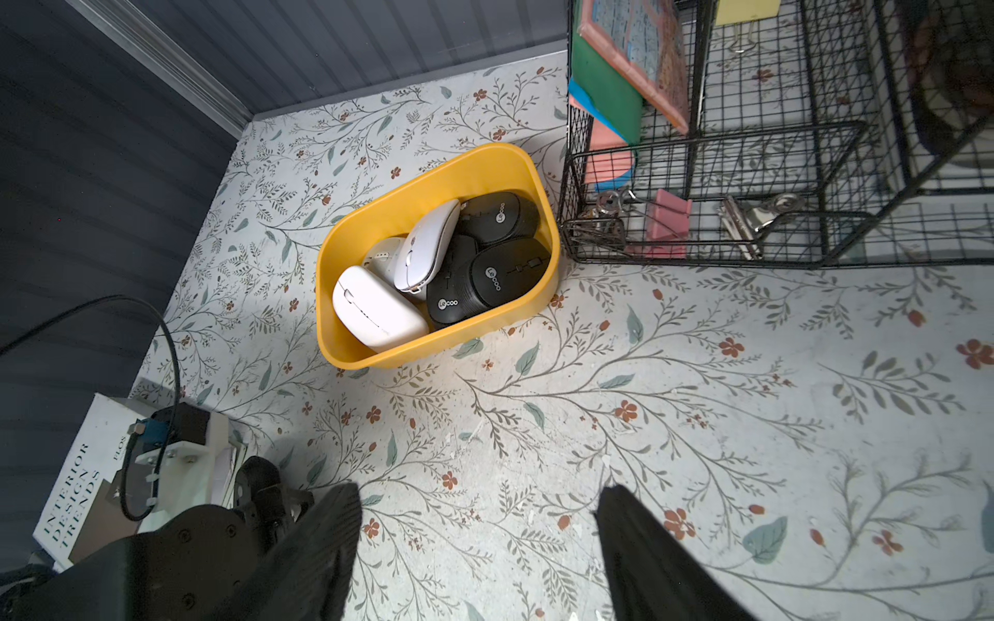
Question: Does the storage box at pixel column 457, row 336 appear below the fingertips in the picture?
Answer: No.

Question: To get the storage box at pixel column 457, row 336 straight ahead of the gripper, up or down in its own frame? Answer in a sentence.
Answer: Move down.

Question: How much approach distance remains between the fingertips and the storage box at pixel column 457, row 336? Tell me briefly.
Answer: 20.2 cm.

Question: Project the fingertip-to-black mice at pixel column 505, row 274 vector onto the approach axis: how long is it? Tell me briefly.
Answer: Something like 22.1 cm.

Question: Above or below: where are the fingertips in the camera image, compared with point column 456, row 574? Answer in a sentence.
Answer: The fingertips appear above point column 456, row 574 in the camera image.

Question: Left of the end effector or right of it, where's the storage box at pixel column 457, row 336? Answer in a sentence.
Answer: The answer is left.

